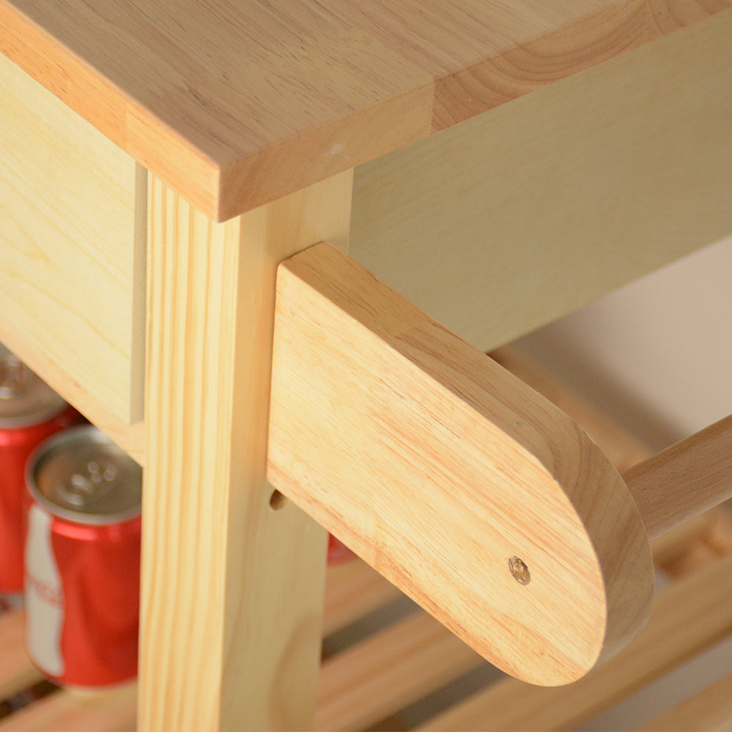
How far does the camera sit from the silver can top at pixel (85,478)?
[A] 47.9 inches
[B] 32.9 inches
[B] 32.9 inches
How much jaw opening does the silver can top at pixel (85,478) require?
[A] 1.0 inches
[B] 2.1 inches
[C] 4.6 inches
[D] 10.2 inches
[B] 2.1 inches
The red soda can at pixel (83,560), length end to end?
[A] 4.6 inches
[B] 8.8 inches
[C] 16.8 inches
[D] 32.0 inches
[A] 4.6 inches
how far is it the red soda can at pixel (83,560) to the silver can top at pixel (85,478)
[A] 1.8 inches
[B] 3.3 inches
[A] 1.8 inches
